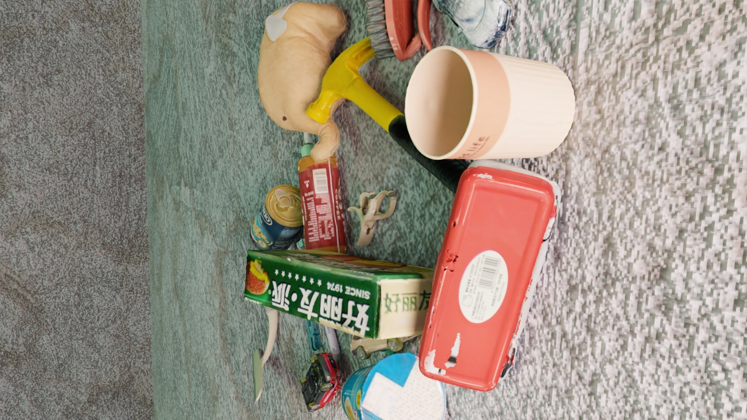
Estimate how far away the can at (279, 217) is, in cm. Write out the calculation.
Edge pixels: (277, 185), (277, 249)
True size ≈ 10.4 cm
Size in pixels = 249 − 185 = 64 px
Focal length ≈ 540 px
Depth = focal length × true size / size in pixels = 540 × 10.4 / 64 = 87.8 cm
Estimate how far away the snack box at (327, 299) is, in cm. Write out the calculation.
Edge pixels: (245, 278), (427, 308)
True size ≈ 20.4 cm
Size in pixels = √((427 − 245)² + (308 − 278)²) = 184 px
Depth = focal length × true size / size in pixels = 540 × 20.4 / 184 = 59.9 cm
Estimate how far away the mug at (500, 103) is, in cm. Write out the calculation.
Edge pixels: (405, 104), (575, 104)
True size ≈ 13.7 cm
Size in pixels = 575 − 405 = 170 px
Depth = focal length × true size / size in pixels = 540 × 13.7 / 170 = 43.5 cm
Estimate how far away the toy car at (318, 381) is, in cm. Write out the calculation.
Edge pixels: (320, 352), (319, 408)
True size ≈ 8.3 cm
Size in pixels = √((320 − 319)² + (408 − 352)²) = 56 px
Depth = focal length × true size / size in pixels = 540 × 8.3 / 56 = 80.0 cm
